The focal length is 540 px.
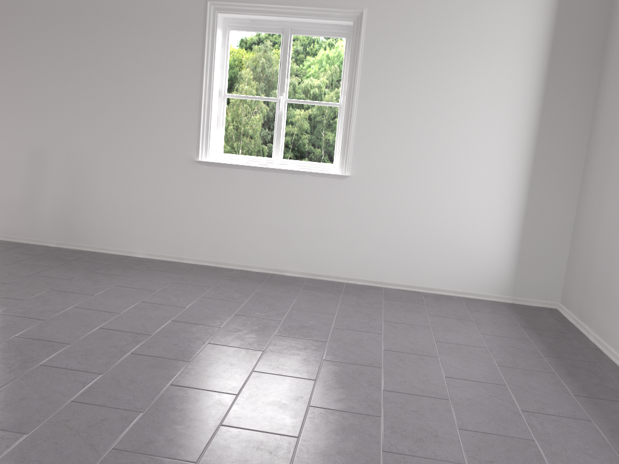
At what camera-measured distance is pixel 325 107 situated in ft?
14.2

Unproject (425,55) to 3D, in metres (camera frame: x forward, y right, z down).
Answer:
(3.97, 0.86, -1.30)

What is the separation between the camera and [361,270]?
4.28m

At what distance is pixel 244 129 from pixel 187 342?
219cm

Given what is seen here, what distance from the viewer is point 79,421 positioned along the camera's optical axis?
77.1 inches

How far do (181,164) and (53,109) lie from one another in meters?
1.17

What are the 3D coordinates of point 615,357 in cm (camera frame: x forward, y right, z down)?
(308, 176, 73)

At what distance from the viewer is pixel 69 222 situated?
4.57 metres

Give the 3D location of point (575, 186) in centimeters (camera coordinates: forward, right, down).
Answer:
(396, 196, -33)

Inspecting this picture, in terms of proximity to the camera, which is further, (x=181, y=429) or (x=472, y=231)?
(x=472, y=231)

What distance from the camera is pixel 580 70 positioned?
3835 mm

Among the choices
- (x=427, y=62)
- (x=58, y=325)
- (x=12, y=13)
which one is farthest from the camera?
(x=12, y=13)

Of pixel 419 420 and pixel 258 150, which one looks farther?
pixel 258 150

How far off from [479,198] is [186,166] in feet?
7.62

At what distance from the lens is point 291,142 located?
4.41 m

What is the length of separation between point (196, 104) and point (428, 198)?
6.46 ft

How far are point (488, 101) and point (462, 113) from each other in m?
0.20

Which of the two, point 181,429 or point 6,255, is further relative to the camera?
point 6,255

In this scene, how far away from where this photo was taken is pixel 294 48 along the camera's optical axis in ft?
14.1

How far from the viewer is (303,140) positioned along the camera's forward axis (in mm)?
4393

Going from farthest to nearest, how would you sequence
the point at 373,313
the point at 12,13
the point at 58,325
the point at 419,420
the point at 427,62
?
the point at 12,13 > the point at 427,62 > the point at 373,313 > the point at 58,325 > the point at 419,420

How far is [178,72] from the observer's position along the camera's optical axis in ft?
13.9

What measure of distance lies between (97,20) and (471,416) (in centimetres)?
397
